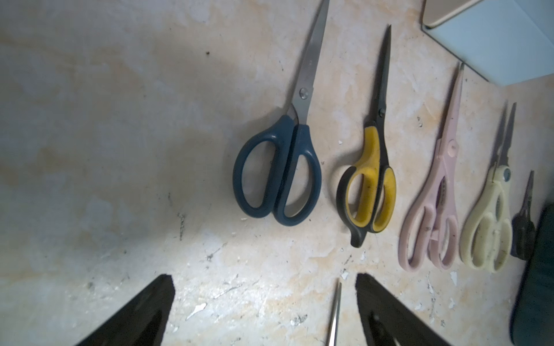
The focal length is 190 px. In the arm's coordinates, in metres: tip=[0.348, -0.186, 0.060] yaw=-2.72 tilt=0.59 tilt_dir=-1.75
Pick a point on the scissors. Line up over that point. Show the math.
Scissors: pixel (287, 135)
Going straight down, the gripper lands at: (247, 249)
Error right in the image: about 0.025 m
Error up in the image: about 0.075 m
Image right, in the arm's axes = (cos(yaw), sin(yaw)) = (cos(-2.72), sin(-2.72)) = (-0.912, -0.409)
Image up, in the arm's axes = (-sin(yaw), cos(yaw)) = (0.409, -0.912)
Move = error right * image right + error up * image up = 0.025 * (-0.912, -0.409) + 0.075 * (0.409, -0.912) = (0.008, -0.079) m
Goal = tip + move = (0.348, -0.186) + (0.008, -0.079) = (0.356, -0.265) m
Distance to move = sqrt(0.008^2 + (-0.079)^2) = 0.079 m
Already lined up (within 0.02 m)? 0.079 >= 0.02, so no
